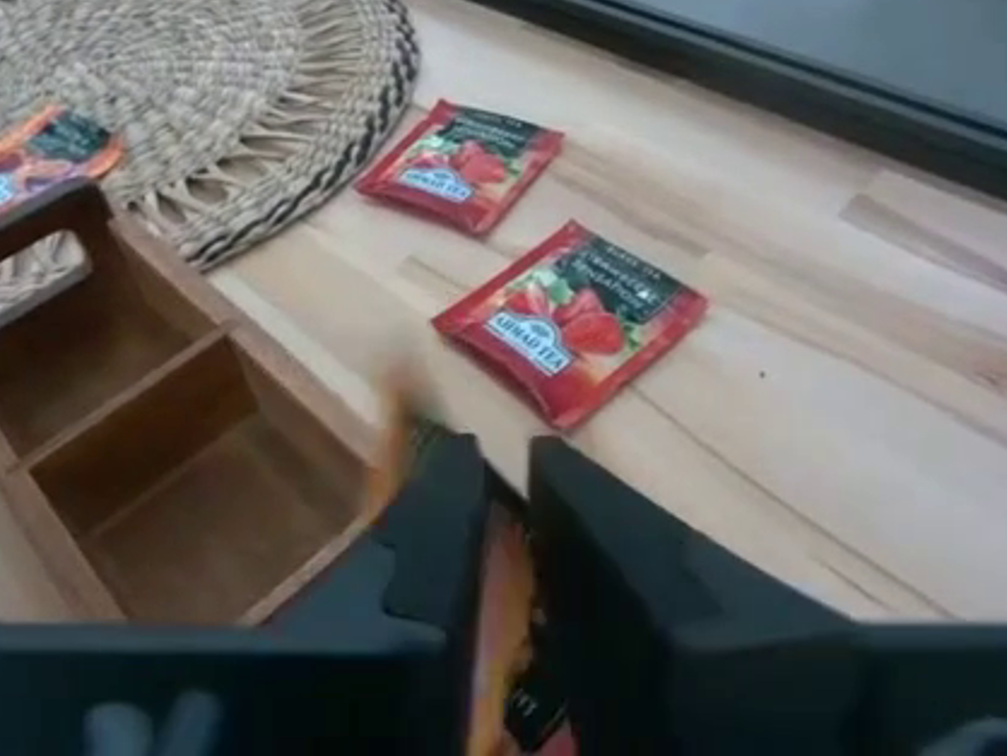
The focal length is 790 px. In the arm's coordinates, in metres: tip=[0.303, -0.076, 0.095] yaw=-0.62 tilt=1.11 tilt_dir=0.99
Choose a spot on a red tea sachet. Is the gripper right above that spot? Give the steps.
Red tea sachet: pixel (461, 167)
Spot straight below the gripper: (509, 717)
Offset right in the picture ≈ -0.005 m
Offset up in the picture ≈ 0.220 m
Picture right, in the arm's axes = (cos(yaw), sin(yaw)) = (cos(-0.62), sin(-0.62)) = (0.814, -0.581)
Picture up, in the arm's axes = (-sin(yaw), cos(yaw)) = (0.581, 0.814)
Move = offset right × picture right + offset up × picture up = -0.005 × (0.814, -0.581) + 0.220 × (0.581, 0.814) = (0.124, 0.182) m
Goal = tip + move = (0.303, -0.076) + (0.124, 0.182) = (0.427, 0.106) m
Length of the move = √(0.124² + 0.182²) = 0.220 m
Lined up (within 0.02 m)? 0.220 ≥ 0.02, so no
